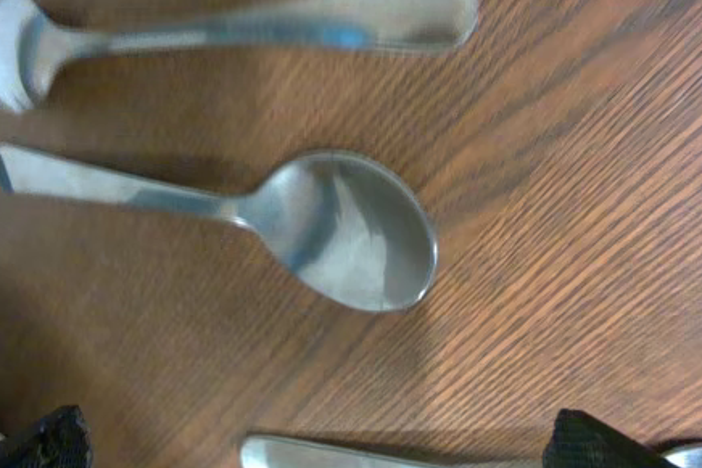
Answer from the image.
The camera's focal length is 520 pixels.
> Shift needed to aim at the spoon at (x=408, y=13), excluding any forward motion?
0.023 m to the right; 0.069 m up
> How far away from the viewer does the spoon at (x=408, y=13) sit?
0.136 m
